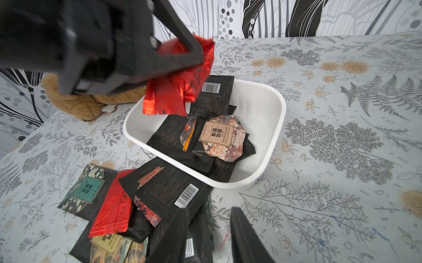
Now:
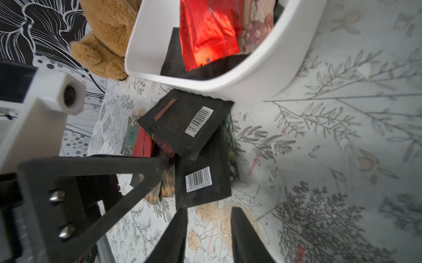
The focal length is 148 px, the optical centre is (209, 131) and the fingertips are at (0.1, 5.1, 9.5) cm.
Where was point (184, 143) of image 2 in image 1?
[173, 213]
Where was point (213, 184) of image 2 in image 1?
[195, 255]
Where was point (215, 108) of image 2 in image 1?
[200, 188]
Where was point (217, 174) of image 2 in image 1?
[198, 246]
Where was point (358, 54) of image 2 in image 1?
[280, 181]
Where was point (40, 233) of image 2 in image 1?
out of view
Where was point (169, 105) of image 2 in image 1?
[155, 172]
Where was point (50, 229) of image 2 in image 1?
out of view
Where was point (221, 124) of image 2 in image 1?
[204, 202]
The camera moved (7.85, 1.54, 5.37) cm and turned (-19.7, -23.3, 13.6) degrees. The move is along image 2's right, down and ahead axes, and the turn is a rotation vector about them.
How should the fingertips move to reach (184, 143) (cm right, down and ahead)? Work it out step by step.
Same point in image 1: (173, 213)
Lens distortion: small
With the camera's turn undone = (173, 213) rotated by (19.7, 23.3, -13.6) degrees = (247, 154)
Shift in x = 247 − 184 = 63 px
Pixels from centre = 247 − 209 = 38 px
Depth = (focal length × move right − pixels from centre × move ahead) / shift = (148 × 7.85 − 38 × 5.37) / 63 = (1161.8 − 204.06) / 63 = 957.74 / 63 = 15.2 cm
Right of the camera = (x − centre x) × depth / focal length = (184 − 209) × 15.2 / 148 = -2.6 cm
Down from the camera = (y − centre y) × depth / focal length = (143 − 131) × 15.2 / 148 = 1.2 cm
From the fingertips = (right, down, depth) − fingertips = (-2.6, 1.2, 15.2) − (0.1, 5.1, 9.5) = (-2.7, -3.9, 5.7) cm
Between the fingers? no
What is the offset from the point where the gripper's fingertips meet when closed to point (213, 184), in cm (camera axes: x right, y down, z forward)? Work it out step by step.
Same point in image 1: (195, 255)
Lens distortion: small
With the camera's turn undone = (195, 255) rotated by (19.7, 23.3, -13.6) degrees = (275, 184)
Shift in x = 275 − 213 = 62 px
Pixels from centre = 275 − 209 = 66 px
Depth = (focal length × move right − pixels from centre × move ahead) / shift = (148 × 7.85 − 66 × 5.37) / 62 = (1161.8 − 354.42) / 62 = 807.38 / 62 = 13.0 cm
Right of the camera ≈ 0.4 cm
Down from the camera ≈ 4.4 cm
From the fingertips = (right, down, depth) − fingertips = (0.4, 4.4, 13.0) − (0.1, 5.1, 9.5) = (0.3, -0.7, 3.5) cm
Between the fingers? no
